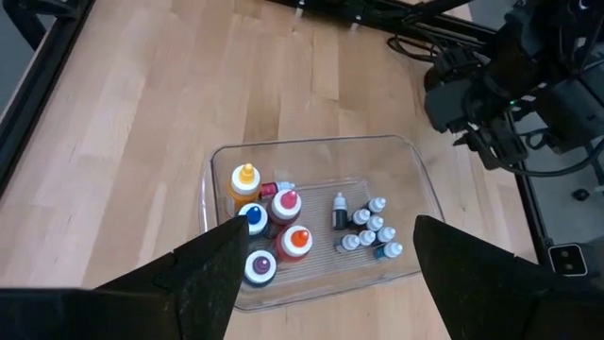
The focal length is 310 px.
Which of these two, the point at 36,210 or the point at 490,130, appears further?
the point at 490,130

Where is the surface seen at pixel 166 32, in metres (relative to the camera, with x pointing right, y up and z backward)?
(-0.214, 0.217, -0.469)

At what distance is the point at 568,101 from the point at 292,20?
431mm

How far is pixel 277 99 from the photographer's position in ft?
1.545

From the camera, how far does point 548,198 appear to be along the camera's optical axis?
169.6 centimetres

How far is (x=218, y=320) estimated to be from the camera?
78 mm

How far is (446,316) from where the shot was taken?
85 millimetres

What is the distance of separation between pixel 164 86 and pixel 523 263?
0.462 metres

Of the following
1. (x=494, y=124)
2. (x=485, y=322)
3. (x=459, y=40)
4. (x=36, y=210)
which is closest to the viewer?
(x=485, y=322)

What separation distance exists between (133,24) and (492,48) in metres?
0.664

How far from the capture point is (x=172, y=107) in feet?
1.379

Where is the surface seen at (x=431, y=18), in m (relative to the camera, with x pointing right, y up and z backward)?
(0.262, 0.318, -0.623)

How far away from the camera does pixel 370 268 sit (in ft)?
1.317

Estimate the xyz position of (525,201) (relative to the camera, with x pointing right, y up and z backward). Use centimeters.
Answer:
(37.7, -4.9, -51.7)

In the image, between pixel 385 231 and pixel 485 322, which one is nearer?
pixel 485 322

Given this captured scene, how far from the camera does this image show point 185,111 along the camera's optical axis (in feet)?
1.388

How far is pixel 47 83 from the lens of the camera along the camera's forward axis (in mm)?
379

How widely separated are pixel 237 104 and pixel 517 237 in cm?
48.8

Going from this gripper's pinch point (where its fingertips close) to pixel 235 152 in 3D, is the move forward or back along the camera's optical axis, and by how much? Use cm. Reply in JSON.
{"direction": "forward", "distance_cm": 20.9}

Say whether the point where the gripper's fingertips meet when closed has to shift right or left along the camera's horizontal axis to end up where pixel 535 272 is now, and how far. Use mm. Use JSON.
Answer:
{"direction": "right", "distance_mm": 38}

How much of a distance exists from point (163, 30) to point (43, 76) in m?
0.172

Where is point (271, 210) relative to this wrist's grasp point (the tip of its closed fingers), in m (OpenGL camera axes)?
(-0.043, -0.018, -0.195)

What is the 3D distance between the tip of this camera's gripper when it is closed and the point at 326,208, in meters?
0.312

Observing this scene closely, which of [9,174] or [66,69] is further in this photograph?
[66,69]

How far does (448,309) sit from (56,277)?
14.87 inches

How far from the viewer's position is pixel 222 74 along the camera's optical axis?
0.464 meters

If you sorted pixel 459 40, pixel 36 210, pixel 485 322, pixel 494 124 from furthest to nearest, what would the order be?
pixel 459 40, pixel 494 124, pixel 36 210, pixel 485 322
